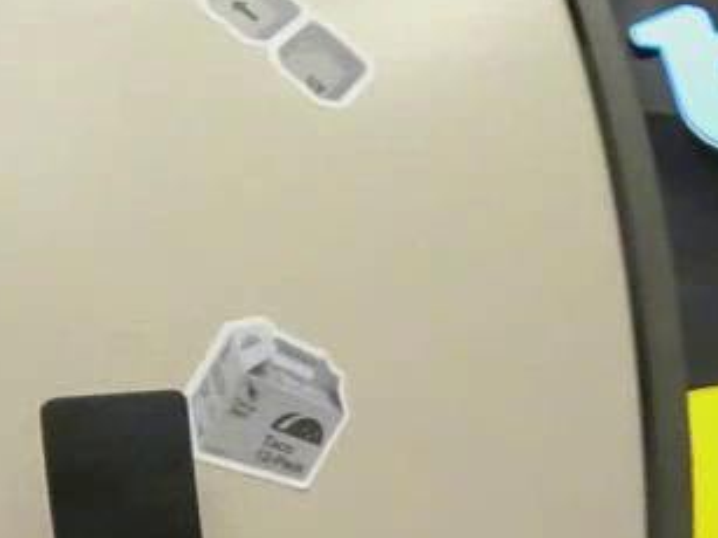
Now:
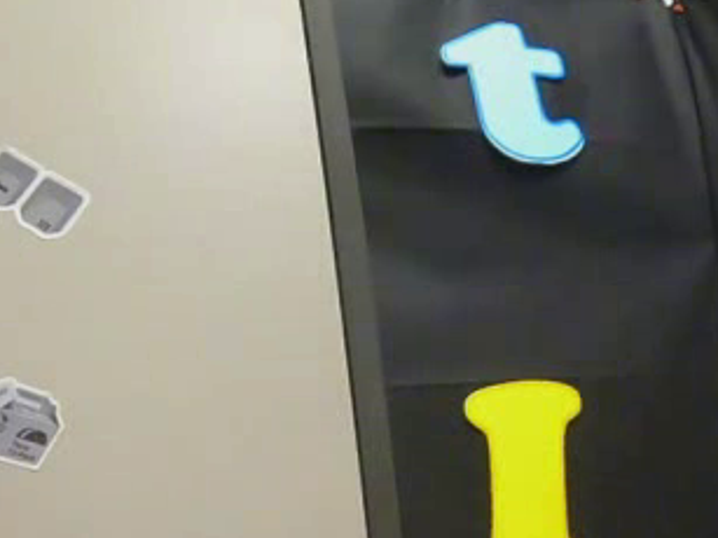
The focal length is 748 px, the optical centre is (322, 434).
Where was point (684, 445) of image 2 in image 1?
out of view
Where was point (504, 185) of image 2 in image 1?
[702, 177]
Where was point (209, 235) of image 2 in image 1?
[481, 192]
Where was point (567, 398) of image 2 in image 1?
out of view
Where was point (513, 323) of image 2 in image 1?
out of view
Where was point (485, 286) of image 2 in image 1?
[689, 282]
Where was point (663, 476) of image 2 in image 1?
out of view
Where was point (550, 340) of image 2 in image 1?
out of view
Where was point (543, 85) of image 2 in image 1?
out of view
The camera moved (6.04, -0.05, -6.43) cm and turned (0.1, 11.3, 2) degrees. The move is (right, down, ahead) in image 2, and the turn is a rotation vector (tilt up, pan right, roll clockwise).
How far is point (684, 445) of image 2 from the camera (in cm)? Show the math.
Match in image 1: out of view, so can't triangulate
Estimated depth ≈ 103.5 cm
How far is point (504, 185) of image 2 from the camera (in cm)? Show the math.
Match in image 1: (702, 177)
Lens distortion: too large to triangulate
Estimated depth ≈ 100.9 cm
